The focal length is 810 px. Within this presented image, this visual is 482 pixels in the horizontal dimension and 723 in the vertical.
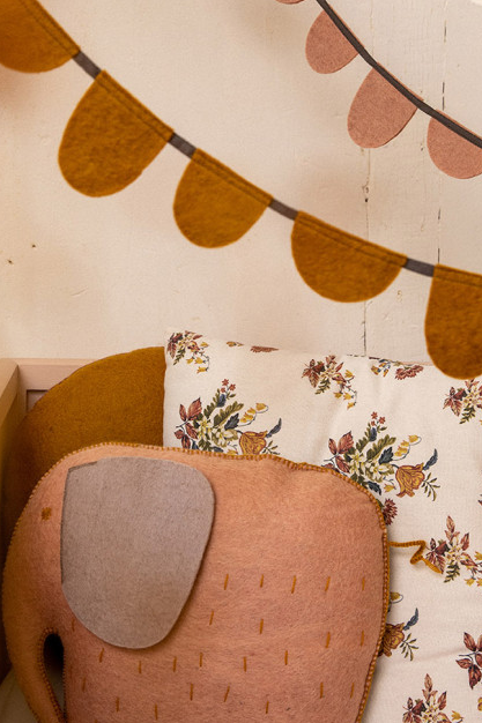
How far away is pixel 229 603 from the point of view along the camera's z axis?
768 millimetres

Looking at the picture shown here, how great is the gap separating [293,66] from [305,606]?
671 mm

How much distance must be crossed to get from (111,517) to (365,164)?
0.58 metres

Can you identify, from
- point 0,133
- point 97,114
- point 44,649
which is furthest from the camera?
point 0,133

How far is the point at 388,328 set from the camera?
113cm

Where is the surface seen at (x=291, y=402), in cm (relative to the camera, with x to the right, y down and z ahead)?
(6, 4, 88)

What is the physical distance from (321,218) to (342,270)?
0.63 feet

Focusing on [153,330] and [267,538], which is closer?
[267,538]

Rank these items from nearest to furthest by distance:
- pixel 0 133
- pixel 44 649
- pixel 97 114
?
pixel 97 114 < pixel 44 649 < pixel 0 133

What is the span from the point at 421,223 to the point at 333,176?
0.14 m

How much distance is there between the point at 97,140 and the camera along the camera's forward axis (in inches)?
29.8

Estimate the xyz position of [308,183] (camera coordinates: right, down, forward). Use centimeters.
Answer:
(9, -24, 108)

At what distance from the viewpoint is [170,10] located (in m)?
1.02

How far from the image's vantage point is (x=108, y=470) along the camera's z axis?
2.68ft

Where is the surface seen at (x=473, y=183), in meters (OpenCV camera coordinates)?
(0.32, -0.24, 1.07)

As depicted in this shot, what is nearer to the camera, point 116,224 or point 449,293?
point 449,293

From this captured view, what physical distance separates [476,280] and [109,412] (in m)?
0.46

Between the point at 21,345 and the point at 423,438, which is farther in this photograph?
the point at 21,345

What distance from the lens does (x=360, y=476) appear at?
84 cm

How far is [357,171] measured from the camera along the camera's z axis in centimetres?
107

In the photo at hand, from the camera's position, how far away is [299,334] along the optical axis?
114 cm

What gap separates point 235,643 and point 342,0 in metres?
0.78

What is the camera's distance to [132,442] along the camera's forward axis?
0.89 meters
